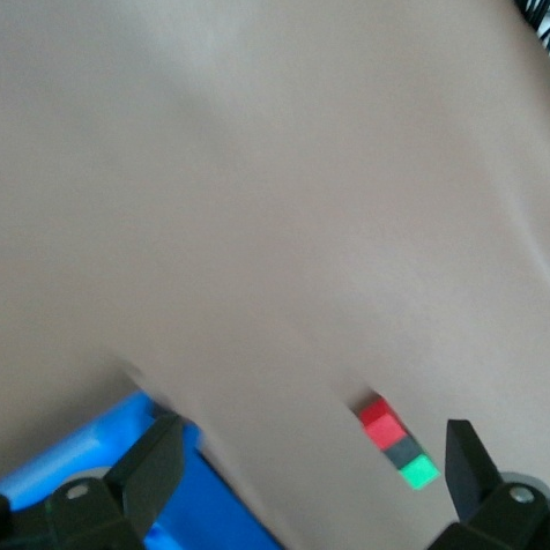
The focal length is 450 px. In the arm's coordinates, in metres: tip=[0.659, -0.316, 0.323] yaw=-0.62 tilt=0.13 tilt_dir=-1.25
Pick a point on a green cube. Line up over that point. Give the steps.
Green cube: at (421, 472)
Spot straight below the gripper: (303, 288)
Offset right in the image ≈ 0.129 m
Offset up in the image ≈ -0.220 m
Image right, in the arm's axes = (cos(yaw), sin(yaw)) = (cos(-0.62), sin(-0.62)) = (0.814, -0.581)
Image up, in the arm's axes = (-sin(yaw), cos(yaw)) = (0.581, 0.814)
Move = offset right × image right + offset up × image up = 0.129 × (0.814, -0.581) + (-0.220) × (0.581, 0.814) = (-0.023, -0.254) m
New position = tip + move = (0.659, -0.316) + (-0.023, -0.254) = (0.636, -0.570) m
Distance to move = √((-0.023)² + (-0.254)²) = 0.255 m
Lined up before moving (within 0.02 m)? 0.255 ≥ 0.02, so no
